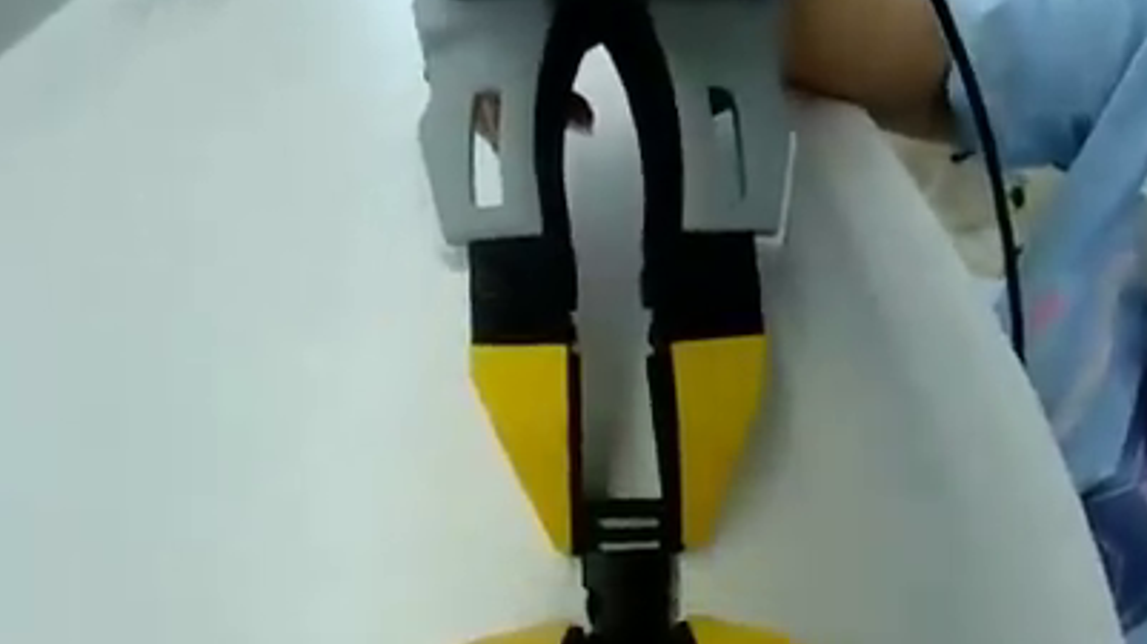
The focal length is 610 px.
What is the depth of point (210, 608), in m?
0.121
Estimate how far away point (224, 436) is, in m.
0.152
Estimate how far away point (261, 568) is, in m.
0.130
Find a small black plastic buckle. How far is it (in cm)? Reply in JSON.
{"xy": [630, 556], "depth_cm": 13.2}
